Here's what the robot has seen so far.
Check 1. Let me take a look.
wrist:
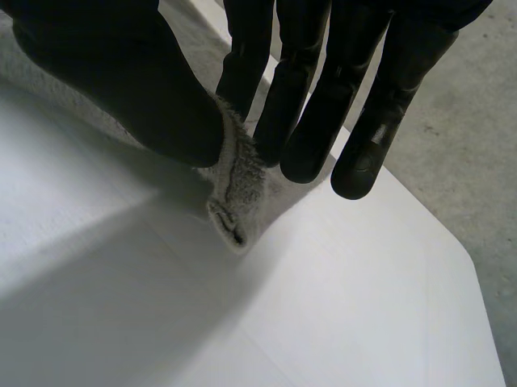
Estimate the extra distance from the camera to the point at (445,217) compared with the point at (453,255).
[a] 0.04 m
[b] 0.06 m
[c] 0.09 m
c
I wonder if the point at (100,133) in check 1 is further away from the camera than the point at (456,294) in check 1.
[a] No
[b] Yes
a
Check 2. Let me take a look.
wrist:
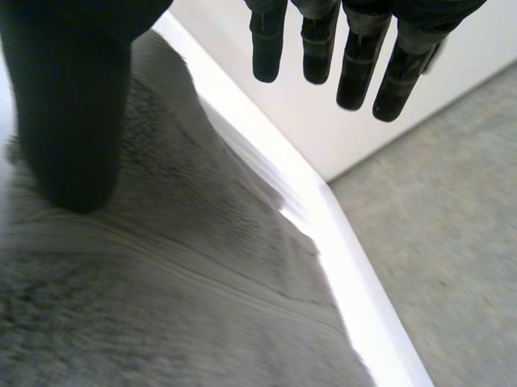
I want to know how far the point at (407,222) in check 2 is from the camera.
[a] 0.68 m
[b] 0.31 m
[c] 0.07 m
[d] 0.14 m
a
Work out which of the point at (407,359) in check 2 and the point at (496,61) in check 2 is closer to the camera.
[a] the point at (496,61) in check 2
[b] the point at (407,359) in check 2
b
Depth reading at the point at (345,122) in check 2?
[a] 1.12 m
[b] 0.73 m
b
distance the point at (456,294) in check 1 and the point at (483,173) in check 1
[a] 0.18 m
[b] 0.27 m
b
